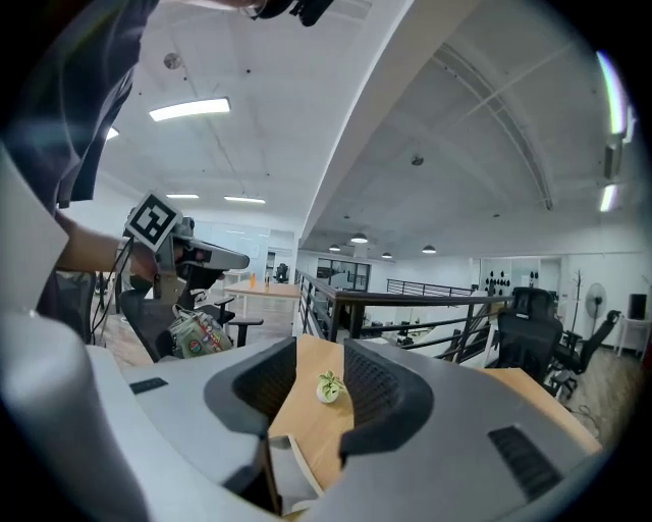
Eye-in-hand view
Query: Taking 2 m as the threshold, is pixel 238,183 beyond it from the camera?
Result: Yes.
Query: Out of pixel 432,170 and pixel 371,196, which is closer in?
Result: Should be pixel 432,170.
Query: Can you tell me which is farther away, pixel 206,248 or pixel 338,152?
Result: Pixel 338,152, by depth.
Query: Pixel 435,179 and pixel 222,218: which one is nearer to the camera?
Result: Pixel 435,179, I think.
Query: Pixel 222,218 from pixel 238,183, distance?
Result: Somewhere around 1.35 m.
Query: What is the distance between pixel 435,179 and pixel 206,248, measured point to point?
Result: It comes to 4.20 m.
